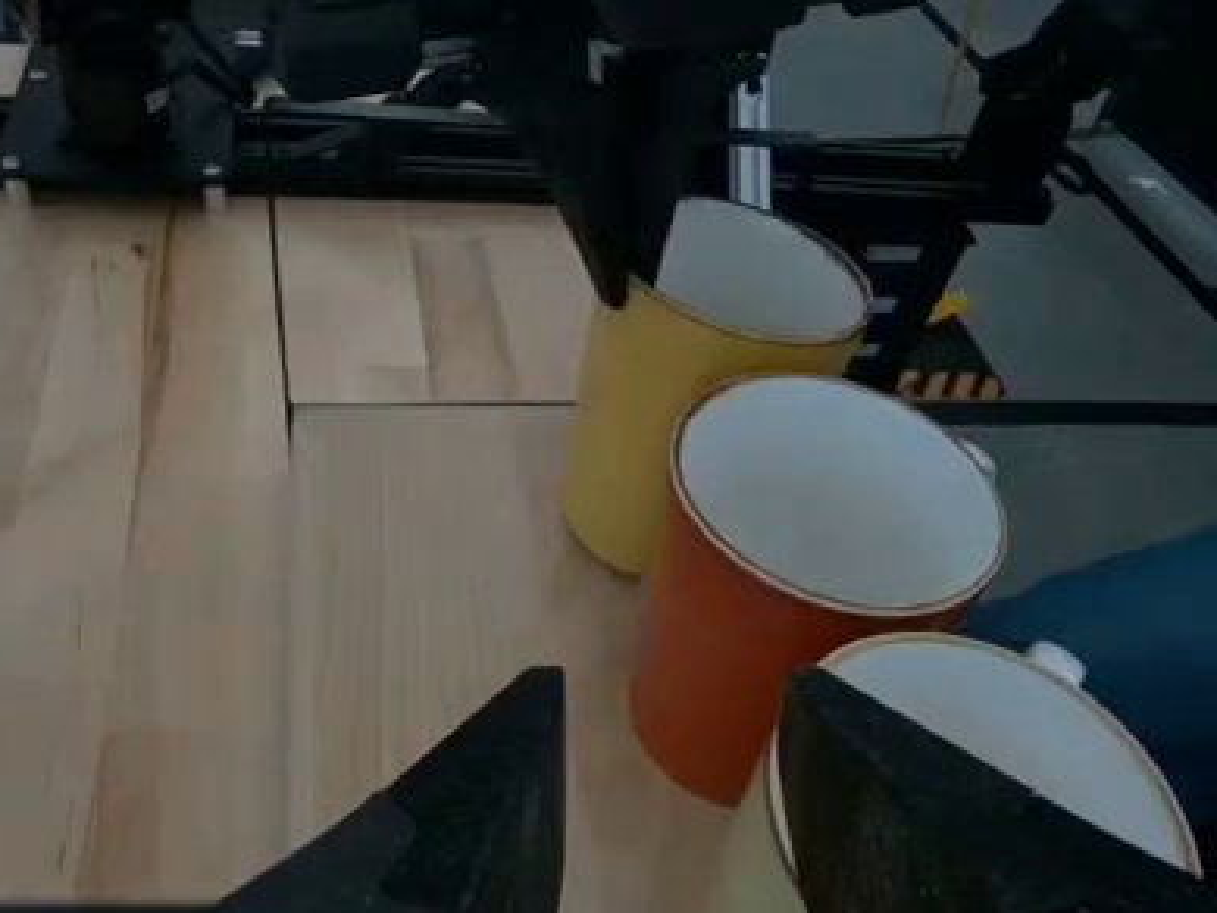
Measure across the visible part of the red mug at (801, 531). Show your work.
Real span ≈ 12.4 cm
Opposite edges: (633, 675), (931, 422)
Span in pixels = √((931 - 633)² + (675 - 422)²) = 391 px
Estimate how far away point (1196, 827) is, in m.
0.648
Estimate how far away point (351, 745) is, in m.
0.338
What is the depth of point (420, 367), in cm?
53.7
